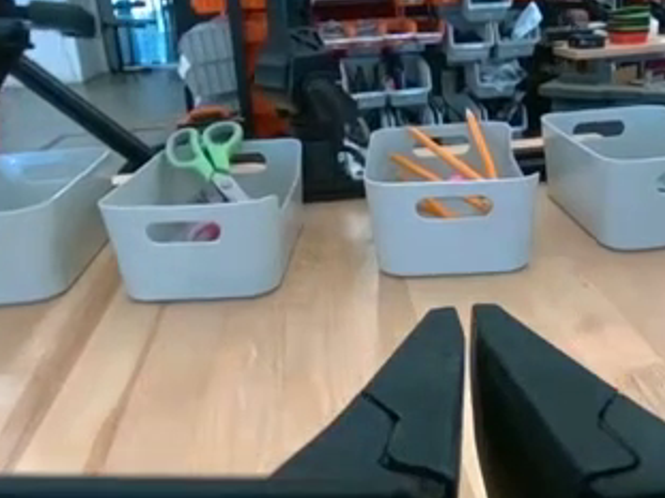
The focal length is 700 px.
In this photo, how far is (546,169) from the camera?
76.1 centimetres

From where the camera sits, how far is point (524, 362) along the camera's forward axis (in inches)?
3.23

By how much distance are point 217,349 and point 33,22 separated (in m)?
0.28

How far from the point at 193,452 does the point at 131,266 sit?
20.5 centimetres

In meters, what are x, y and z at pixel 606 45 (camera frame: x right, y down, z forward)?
(0.930, -0.689, 2.242)

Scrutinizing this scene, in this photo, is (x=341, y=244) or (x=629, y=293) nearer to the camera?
(x=629, y=293)

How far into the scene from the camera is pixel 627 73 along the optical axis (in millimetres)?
2264

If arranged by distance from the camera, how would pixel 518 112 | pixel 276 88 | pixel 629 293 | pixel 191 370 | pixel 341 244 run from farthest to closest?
pixel 518 112, pixel 276 88, pixel 341 244, pixel 629 293, pixel 191 370

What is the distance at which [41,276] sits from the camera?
0.56 m

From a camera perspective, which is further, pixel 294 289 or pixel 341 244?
pixel 341 244

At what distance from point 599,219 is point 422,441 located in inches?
21.61

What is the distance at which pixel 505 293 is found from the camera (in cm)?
51.4

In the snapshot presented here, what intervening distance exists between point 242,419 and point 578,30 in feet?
7.61

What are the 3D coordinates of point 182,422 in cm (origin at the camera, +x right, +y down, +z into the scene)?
(-8.4, 9.8, 40.8)

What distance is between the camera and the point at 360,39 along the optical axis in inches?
89.08

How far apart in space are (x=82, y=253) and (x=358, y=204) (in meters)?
0.27

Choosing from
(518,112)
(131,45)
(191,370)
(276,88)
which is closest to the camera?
(191,370)

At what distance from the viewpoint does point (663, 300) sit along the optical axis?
0.48m

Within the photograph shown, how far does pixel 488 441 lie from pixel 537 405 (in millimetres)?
21

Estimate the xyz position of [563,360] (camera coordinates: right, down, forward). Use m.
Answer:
(0.028, 0.014, 0.083)

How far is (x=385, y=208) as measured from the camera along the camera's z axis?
53.0 centimetres

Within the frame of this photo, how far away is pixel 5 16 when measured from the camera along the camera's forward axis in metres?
0.54
